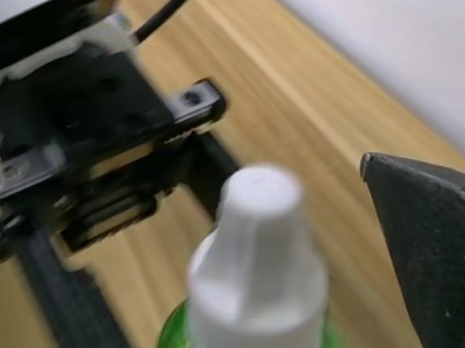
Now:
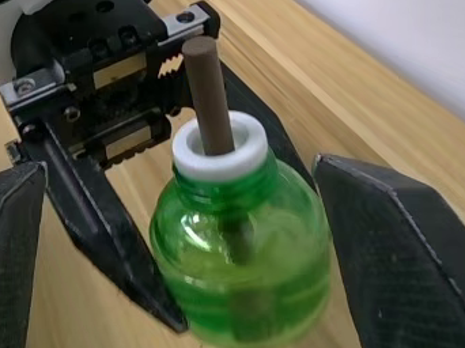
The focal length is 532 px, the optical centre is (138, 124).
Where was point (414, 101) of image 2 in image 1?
[414, 132]
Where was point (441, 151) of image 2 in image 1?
hidden
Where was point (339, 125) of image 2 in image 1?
[333, 153]
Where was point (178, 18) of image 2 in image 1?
moved
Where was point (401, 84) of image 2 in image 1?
[401, 113]
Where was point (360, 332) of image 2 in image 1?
on the gripper
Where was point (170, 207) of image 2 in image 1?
moved
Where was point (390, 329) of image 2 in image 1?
on the gripper
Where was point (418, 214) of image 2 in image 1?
on the gripper
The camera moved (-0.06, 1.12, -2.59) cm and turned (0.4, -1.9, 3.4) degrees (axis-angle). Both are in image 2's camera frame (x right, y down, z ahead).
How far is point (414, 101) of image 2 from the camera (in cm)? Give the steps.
In image 1: (414, 132)
Lens distortion: small
Without the rotation = (414, 132) rotated by (-0.4, 1.9, -3.4) degrees = (437, 119)
Parallax in x = 437 - 414 = 23 px
Pixels from centre = 437 - 138 = 299 px
Depth = (focal length * move right - pixels from centre * move ahead) / parallax = (532 * (-0.06) - 299 * (-2.59)) / 23 = (-31.92 - (-774.41)) / 23 = 742.49 / 23 = 32.3 cm
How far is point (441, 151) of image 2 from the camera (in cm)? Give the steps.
In image 1: hidden, so can't triangulate
Depth ~ 29.8 cm
